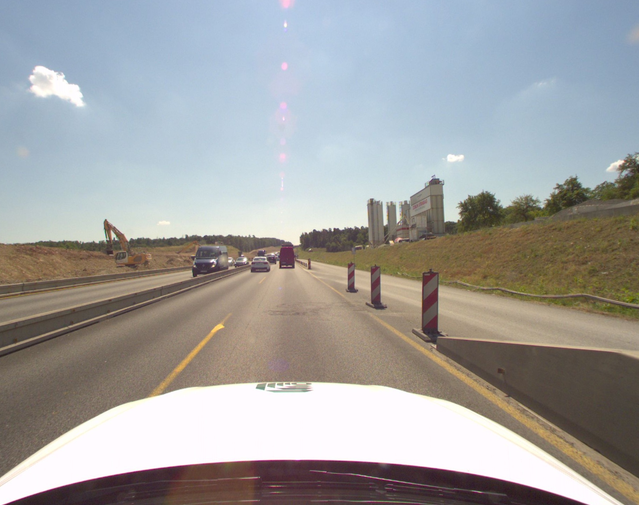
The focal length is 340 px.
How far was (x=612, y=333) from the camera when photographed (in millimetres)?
7218

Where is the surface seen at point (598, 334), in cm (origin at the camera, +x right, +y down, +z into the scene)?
(513, 153, 710)

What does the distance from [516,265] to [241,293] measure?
1508cm

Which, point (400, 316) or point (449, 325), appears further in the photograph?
point (400, 316)

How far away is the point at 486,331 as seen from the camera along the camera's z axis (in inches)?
284

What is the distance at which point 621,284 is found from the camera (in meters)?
13.5

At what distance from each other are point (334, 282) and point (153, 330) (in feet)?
43.6

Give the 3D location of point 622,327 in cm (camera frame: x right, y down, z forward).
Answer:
(613, 153, 786)

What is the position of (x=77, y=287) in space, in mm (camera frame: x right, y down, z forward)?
(-13201, 1890, 16978)

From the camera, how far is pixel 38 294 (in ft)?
45.3

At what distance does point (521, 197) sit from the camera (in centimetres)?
7644

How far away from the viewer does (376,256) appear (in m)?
50.7

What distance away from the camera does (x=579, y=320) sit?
341 inches

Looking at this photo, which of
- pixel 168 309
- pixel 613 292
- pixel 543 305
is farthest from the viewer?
pixel 613 292

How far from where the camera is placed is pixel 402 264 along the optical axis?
35884 millimetres

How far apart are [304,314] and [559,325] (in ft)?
18.3

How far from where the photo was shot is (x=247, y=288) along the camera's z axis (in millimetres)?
16337

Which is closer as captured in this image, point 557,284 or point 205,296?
point 205,296

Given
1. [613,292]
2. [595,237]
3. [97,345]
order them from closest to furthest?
[97,345]
[613,292]
[595,237]

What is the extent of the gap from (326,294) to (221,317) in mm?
6342

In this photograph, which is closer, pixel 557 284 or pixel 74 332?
pixel 74 332

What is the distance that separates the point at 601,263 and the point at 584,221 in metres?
5.29

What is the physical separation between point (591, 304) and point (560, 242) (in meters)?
9.85
